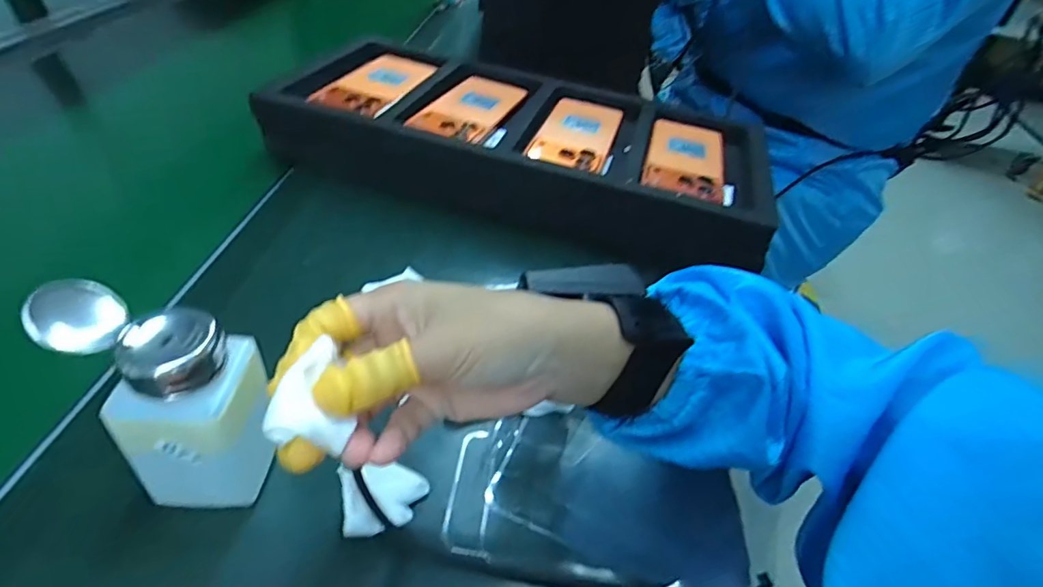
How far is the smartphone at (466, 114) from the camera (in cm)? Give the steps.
Edge pixels: (404, 125), (527, 91)
Physical size across the view ≈ 13.4 cm
Size in pixels = sqrt((527 - 404)^2 + (125 - 91)^2) = 128 px
Focal length ≈ 540 px
Distance from the camera = focal length * physical size / size in pixels = 540 * 13.4 / 128 = 56.5 cm
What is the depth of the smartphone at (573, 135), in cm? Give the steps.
Edge pixels: (523, 153), (623, 112)
Physical size across the view ≈ 11.1 cm
Size in pixels = sqrt((623 - 523)^2 + (153 - 112)^2) = 108 px
Distance from the camera = focal length * physical size / size in pixels = 540 * 11.1 / 108 = 55.5 cm
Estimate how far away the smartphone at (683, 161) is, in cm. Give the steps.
Edge pixels: (646, 153), (724, 171)
Physical size across the view ≈ 8.0 cm
Size in pixels = sqrt((724 - 646)^2 + (171 - 153)^2) = 80 px
Distance from the camera = focal length * physical size / size in pixels = 540 * 8.0 / 80 = 54.0 cm
